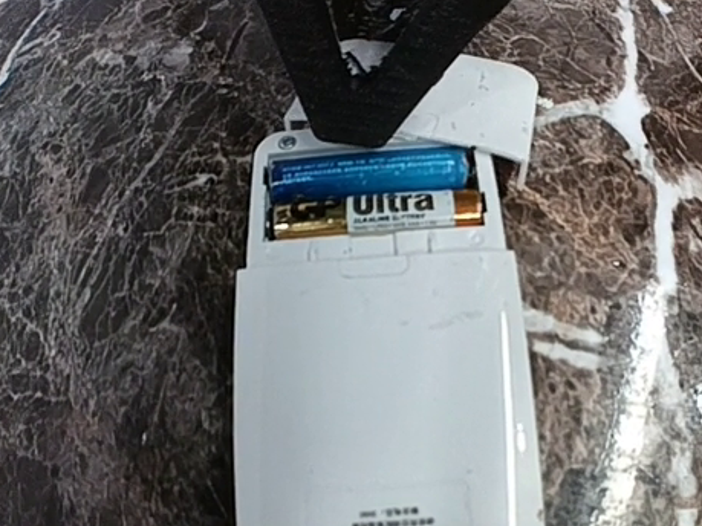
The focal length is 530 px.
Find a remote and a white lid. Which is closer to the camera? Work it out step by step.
Remote: at (386, 419), depth ≈ 8.9 cm
White lid: at (470, 106), depth ≈ 11.0 cm
Compare the depths: 8.9 < 11.0
Closer: remote
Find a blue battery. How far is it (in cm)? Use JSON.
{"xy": [370, 170], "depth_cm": 10.5}
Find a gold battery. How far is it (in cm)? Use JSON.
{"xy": [377, 210], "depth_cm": 10.3}
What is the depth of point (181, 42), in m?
0.137
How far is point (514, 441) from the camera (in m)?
0.088
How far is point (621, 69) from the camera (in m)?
0.131
